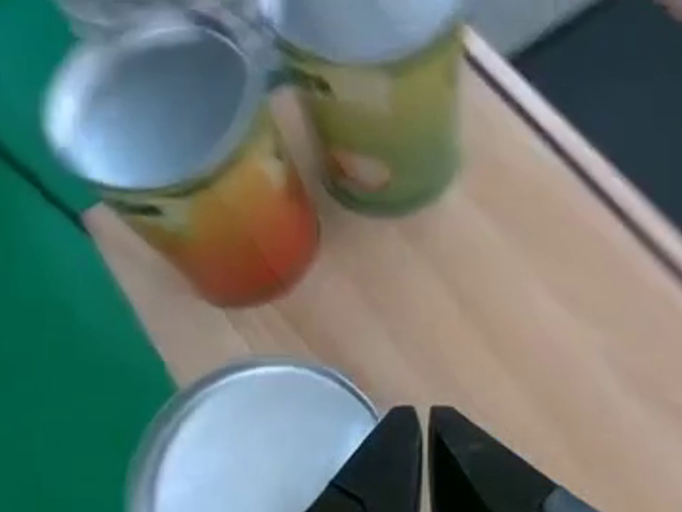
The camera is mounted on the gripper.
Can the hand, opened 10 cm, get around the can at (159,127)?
yep
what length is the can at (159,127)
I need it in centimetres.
10.8 cm
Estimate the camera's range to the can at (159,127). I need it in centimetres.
18.5 cm
